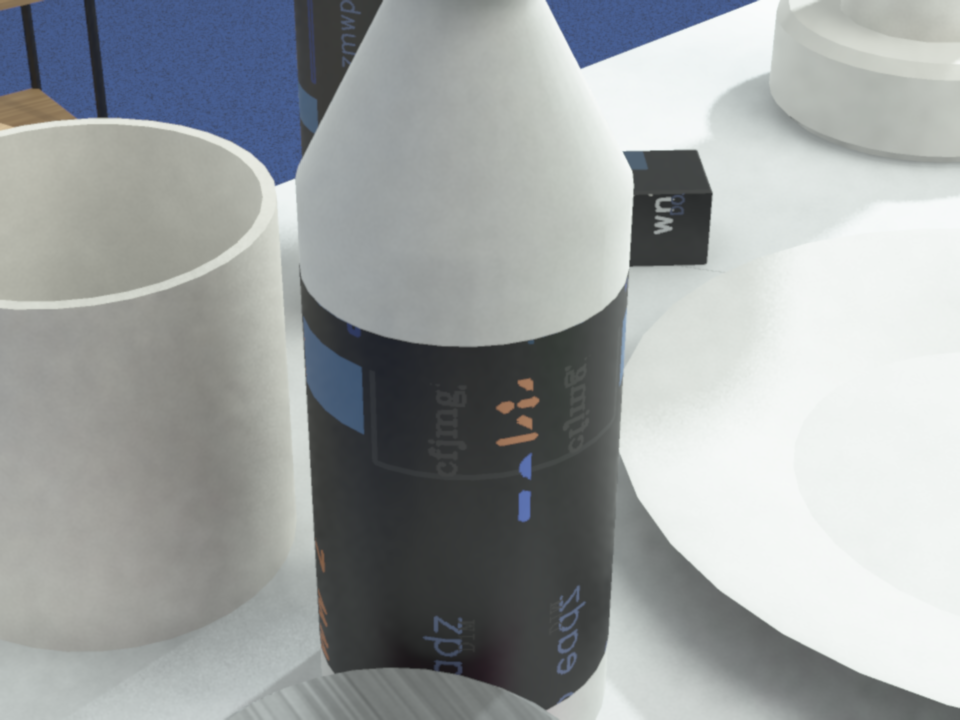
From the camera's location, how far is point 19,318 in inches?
13.98

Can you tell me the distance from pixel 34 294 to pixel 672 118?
26.8cm

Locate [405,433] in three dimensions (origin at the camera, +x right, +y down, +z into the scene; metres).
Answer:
(-0.013, 0.013, 0.325)

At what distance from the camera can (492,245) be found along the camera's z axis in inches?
11.97

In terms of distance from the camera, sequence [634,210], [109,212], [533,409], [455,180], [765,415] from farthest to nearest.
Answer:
[634,210], [765,415], [109,212], [533,409], [455,180]

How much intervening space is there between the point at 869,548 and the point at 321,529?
0.141 m

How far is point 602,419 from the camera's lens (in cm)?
33.8

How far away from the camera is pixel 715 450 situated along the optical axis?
44.6cm

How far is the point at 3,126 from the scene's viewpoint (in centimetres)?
49.3

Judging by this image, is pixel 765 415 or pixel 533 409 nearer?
pixel 533 409

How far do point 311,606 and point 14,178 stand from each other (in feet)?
0.396

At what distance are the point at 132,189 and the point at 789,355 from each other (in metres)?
0.177

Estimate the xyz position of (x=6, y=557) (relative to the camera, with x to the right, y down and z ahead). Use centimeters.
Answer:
(-10.1, 4.2, 38.9)

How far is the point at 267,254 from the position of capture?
385 mm

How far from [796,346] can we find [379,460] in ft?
0.627

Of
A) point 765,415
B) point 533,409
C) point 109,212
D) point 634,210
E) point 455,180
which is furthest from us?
point 634,210

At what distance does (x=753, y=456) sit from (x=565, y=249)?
157 millimetres

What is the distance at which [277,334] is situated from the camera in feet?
1.313

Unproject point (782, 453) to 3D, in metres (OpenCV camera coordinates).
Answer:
(0.075, 0.023, 0.456)

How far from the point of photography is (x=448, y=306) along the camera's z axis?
0.309 metres

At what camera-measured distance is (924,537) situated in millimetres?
430

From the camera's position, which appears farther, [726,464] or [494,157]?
[726,464]
